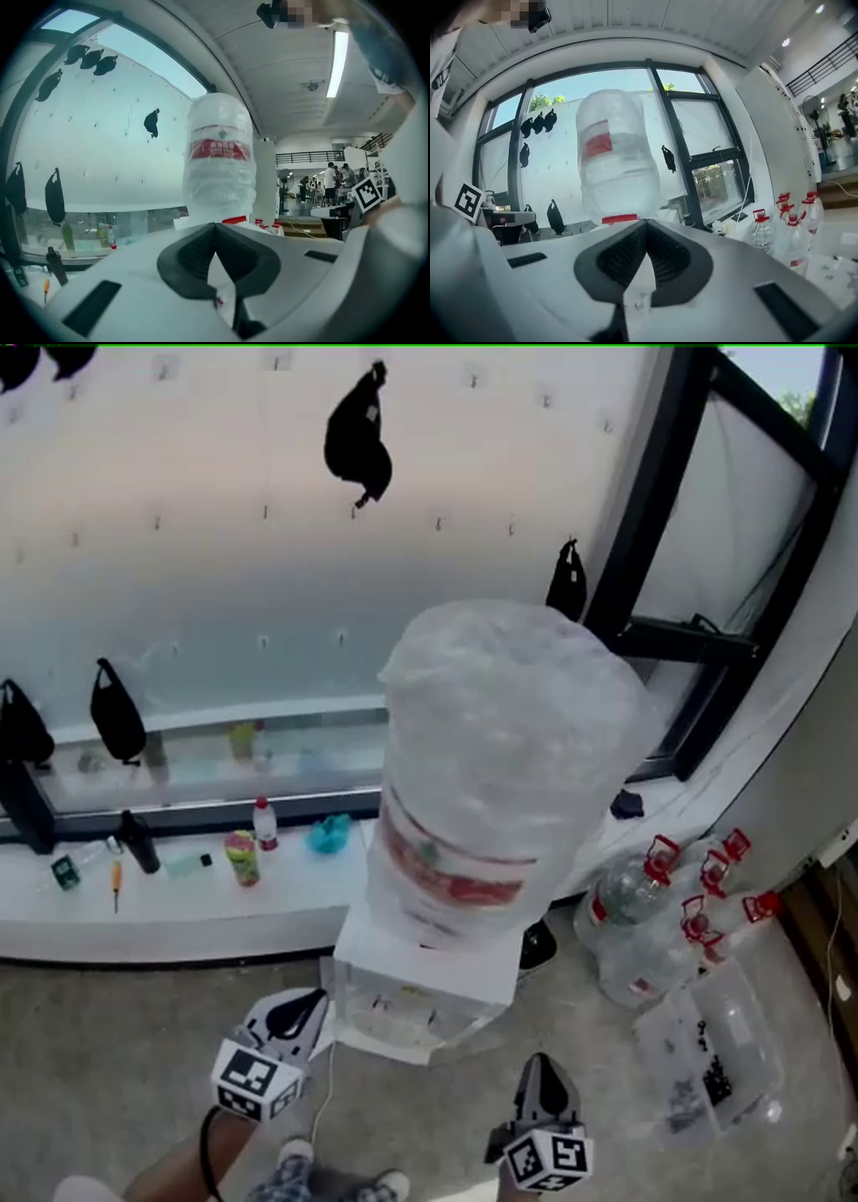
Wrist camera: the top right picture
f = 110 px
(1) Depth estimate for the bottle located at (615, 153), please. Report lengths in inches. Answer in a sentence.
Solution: The range from the camera to the bottle located at (615, 153) is 11.4 inches.
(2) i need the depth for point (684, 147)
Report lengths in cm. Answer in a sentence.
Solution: The range from the camera to point (684, 147) is 106.2 centimeters.
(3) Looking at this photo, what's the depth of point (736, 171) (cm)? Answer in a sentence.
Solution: Along the camera's viewing axis, point (736, 171) is 126.1 centimeters out.
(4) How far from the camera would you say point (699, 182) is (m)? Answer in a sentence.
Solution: Point (699, 182) is at a depth of 1.109 meters.
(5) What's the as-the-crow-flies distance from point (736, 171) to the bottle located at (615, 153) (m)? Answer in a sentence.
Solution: As the crow flies, point (736, 171) to the bottle located at (615, 153) is 1.611 meters.
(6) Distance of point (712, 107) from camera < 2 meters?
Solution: Yes.
